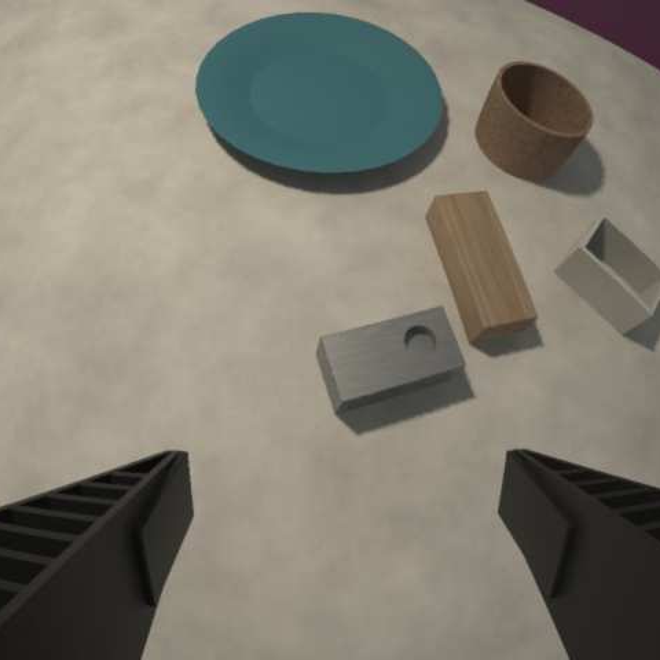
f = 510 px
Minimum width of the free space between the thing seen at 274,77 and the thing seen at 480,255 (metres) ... 0.042
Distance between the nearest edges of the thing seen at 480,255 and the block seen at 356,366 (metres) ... 0.023
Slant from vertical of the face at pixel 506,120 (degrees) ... 0
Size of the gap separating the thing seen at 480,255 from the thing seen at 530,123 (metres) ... 0.056
